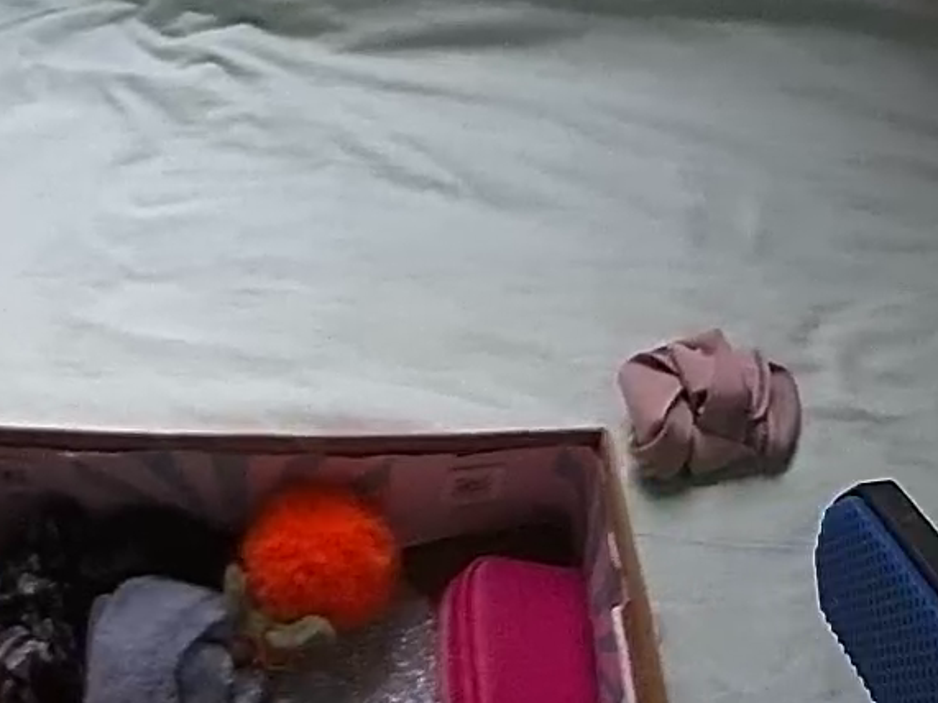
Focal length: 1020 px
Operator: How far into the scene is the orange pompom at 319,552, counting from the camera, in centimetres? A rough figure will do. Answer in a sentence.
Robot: The orange pompom at 319,552 lies at roughly 42 centimetres from the camera.
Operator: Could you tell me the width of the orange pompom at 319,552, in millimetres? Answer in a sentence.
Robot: The estimated width of the orange pompom at 319,552 is 70 millimetres.
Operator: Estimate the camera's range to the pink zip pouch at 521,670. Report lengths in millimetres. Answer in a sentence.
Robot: The distance between the lens and the pink zip pouch at 521,670 is 409 millimetres.
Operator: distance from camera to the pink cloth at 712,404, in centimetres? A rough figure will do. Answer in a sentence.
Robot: From the lens, the pink cloth at 712,404 is about 51 centimetres away.
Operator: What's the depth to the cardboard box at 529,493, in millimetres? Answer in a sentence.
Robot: The cardboard box at 529,493 lies at roughly 471 millimetres from the camera.
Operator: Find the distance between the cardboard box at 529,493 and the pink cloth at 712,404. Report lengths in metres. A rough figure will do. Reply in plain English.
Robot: Straight-line distance, the cardboard box at 529,493 to the pink cloth at 712,404: 0.12 metres.
